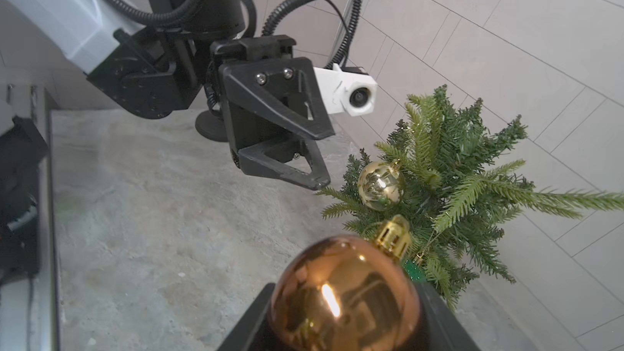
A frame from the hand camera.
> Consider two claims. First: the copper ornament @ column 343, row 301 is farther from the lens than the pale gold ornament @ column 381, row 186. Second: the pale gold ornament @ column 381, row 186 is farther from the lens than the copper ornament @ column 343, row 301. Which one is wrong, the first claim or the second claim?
the first claim
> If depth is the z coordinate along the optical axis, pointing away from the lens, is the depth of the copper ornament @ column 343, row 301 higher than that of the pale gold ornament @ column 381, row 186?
no
